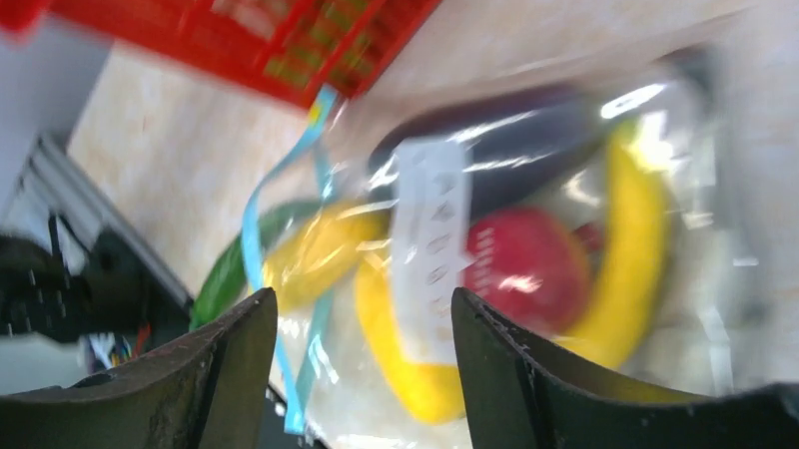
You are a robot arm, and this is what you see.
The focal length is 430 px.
* **depth to the white label at (429, 228):** 221 millimeters.
* **depth to the red basket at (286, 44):** 247 millimeters.
* **lateral gap from the jaws to the red basket:** 47 millimeters to the left.
* **the white label at (429, 228) offset left or right of the fingertips:** 32 millimeters to the right.
